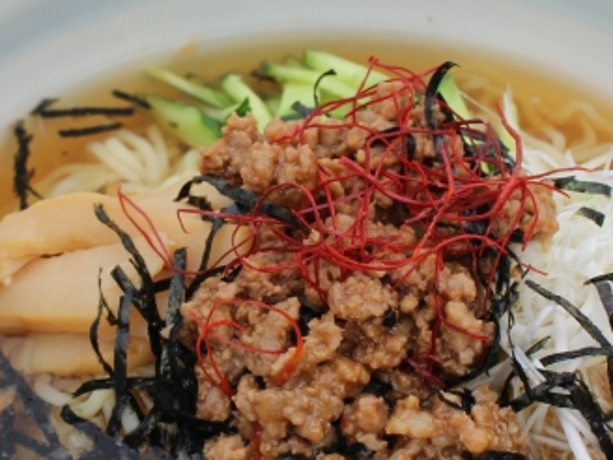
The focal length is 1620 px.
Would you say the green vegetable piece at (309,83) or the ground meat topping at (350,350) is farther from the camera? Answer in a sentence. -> Of the pair the green vegetable piece at (309,83) and the ground meat topping at (350,350), the one farther out is the green vegetable piece.
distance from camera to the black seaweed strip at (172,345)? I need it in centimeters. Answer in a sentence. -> The z-distance from the camera to the black seaweed strip at (172,345) is 29.3 cm.
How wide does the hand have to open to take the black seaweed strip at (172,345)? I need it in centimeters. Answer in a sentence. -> The real width of the black seaweed strip at (172,345) is roughly 0.3 cm.
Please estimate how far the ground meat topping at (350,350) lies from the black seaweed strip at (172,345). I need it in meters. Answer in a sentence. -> The actual distance between the ground meat topping at (350,350) and the black seaweed strip at (172,345) is close to 0.032 m.
